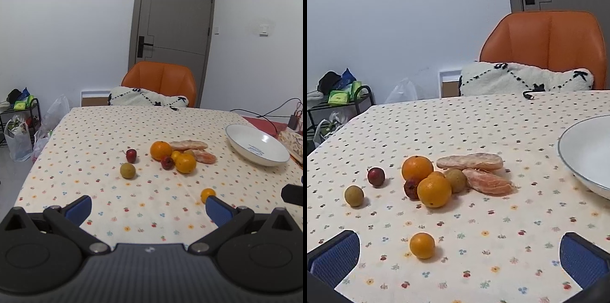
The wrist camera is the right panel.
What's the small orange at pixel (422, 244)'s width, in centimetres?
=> The breadth of the small orange at pixel (422, 244) is about 2.5 cm.
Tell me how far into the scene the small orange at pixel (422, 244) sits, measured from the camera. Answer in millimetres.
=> The estimated depth of the small orange at pixel (422, 244) from the camera is 291 mm.
